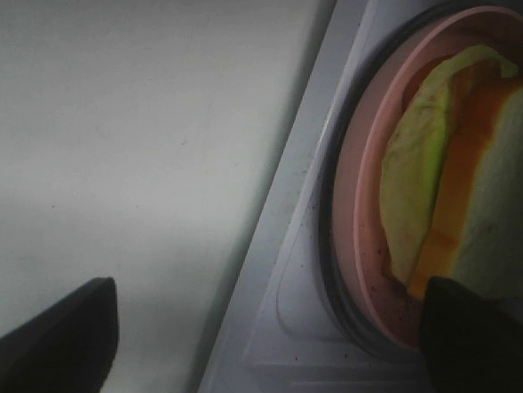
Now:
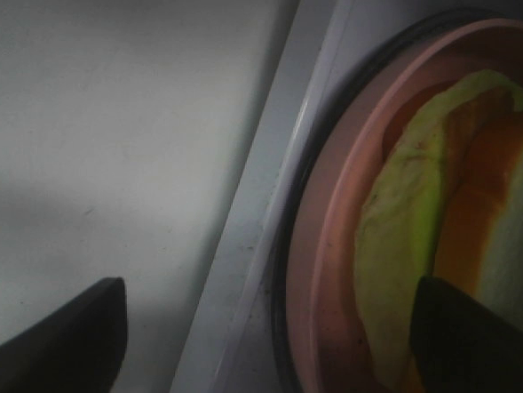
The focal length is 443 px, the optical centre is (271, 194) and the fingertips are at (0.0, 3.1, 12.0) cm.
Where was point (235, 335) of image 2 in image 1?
[290, 237]
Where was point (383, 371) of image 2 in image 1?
[398, 269]
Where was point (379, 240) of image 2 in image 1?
[399, 168]
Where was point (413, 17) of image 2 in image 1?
[427, 4]
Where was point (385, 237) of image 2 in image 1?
[403, 166]
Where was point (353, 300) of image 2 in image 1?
[378, 214]
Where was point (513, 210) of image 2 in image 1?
[497, 146]
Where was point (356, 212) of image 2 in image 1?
[383, 147]
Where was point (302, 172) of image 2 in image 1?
[344, 117]
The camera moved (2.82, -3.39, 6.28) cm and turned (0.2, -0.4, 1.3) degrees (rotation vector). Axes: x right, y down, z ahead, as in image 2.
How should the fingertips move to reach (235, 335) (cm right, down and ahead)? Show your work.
Match in image 1: (290, 237)
Lens distortion: small
Without the rotation = (290, 237) rotated by (-0.2, 0.4, -1.3) degrees = (294, 238)
Disparity in y = 238 − 335 = -97 px
Pixels from centre = 238 − 194 = 44 px
Depth = (focal length × move down − pixels from centre × move ahead) ÷ disparity = (443 × (-3.39) − 44 × 6.28) ÷ (-97) = (-1501.77 − 276.32) ÷ (-97) = -1778.09 ÷ (-97) = 18.3 cm
Right of the camera = (x − centre x) × depth ÷ focal length = (235 − 271) × 18.3 ÷ 443 = -1.5 cm
Down from the camera = (y − centre y) × depth ÷ focal length = (335 − 194) × 18.3 ÷ 443 = 5.8 cm
Offset = (right, down, depth) − fingertips = (-1.5, 5.8, 18.3) − (0.0, 3.1, 12.0) = (-1.5, 2.7, 6.3) cm
Would the fingertips close on that exact spot? no
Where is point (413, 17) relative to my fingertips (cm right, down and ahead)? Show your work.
Match in image 1: (427, 4)
Lens distortion: small, but there's too little parallax to triangulate reliably
Estimated depth ≈ 21.8 cm
Right of the camera = (x − centre x) × depth ÷ focal length = (413 − 271) × 21.8 ÷ 443 = 7.0 cm
Down from the camera = (y − centre y) × depth ÷ focal length = (17 − 194) × 21.8 ÷ 443 = -8.7 cm
Offset = (right, down, depth) − fingertips = (7.0, -8.7, 21.8) − (0.0, 3.1, 12.0) = (7.0, -11.8, 9.8) cm
Would the fingertips close on that exact spot? no
